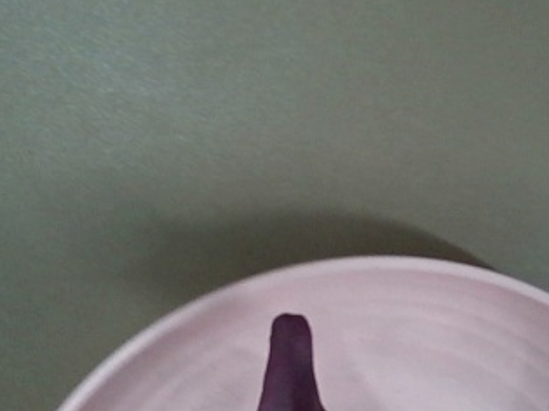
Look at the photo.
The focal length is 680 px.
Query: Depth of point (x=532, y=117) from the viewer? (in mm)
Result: The camera is 186mm from point (x=532, y=117).
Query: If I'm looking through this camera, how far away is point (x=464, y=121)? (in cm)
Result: Looks like 18.6cm.
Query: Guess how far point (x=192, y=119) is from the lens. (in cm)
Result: Depth: 18.7cm.
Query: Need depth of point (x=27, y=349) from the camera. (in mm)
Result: Depth: 190mm.
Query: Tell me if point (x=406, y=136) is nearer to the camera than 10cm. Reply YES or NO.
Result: NO
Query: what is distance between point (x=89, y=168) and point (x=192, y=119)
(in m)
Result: About 0.030m, straight-line.
